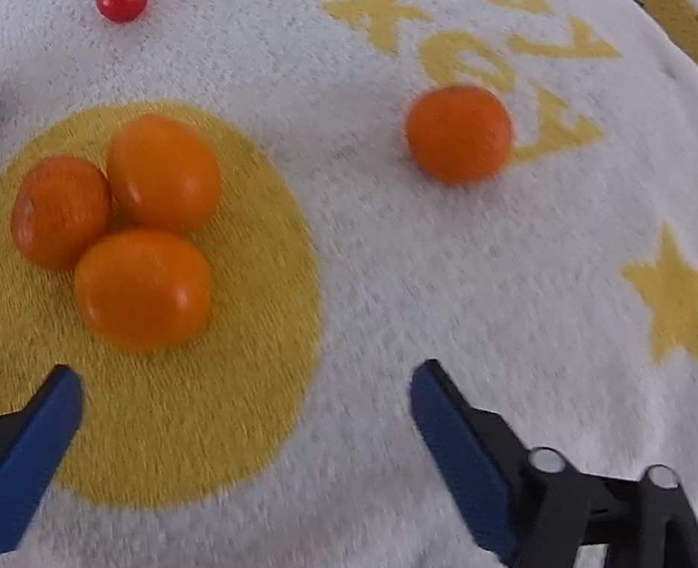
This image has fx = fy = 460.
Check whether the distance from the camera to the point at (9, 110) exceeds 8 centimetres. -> Yes
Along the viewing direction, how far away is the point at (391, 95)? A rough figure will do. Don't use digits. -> Eighteen centimetres
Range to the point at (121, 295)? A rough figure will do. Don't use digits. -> Eleven centimetres
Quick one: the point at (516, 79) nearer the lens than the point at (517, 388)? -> No
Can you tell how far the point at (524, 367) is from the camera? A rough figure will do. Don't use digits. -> Fifteen centimetres
